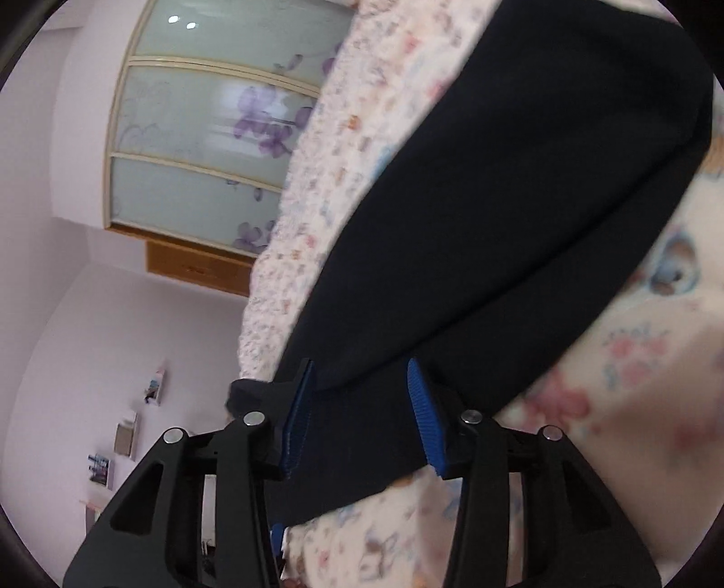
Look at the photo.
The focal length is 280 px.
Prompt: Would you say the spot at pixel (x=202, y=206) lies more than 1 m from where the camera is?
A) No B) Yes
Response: B

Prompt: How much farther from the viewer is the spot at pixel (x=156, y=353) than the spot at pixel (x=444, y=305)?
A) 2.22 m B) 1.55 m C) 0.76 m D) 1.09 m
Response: A

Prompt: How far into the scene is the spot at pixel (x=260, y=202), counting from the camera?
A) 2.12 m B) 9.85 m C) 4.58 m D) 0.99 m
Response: A

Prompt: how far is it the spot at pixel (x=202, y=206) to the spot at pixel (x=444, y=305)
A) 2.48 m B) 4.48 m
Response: A

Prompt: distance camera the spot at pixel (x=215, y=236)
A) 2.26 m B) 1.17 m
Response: A

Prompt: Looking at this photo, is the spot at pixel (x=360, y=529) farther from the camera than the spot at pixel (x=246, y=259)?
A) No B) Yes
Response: A

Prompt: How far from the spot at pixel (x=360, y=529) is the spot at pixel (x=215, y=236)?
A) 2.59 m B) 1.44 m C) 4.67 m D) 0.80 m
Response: A

